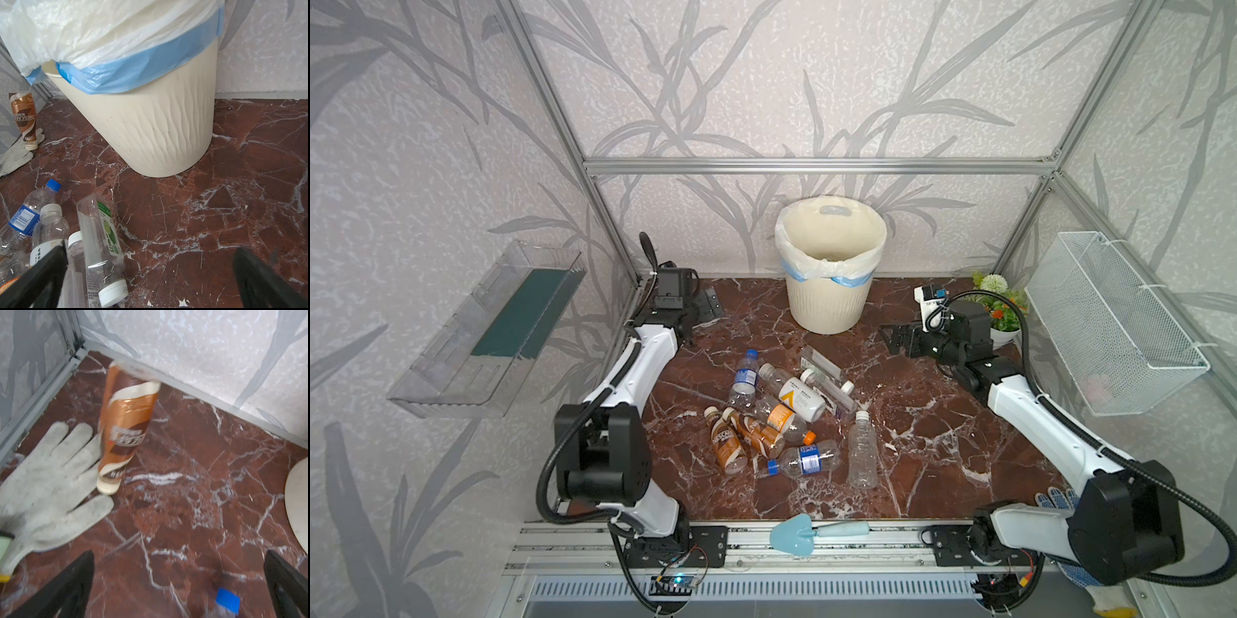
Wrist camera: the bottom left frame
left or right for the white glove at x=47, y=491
Left.

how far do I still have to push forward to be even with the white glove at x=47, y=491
5.7 inches.

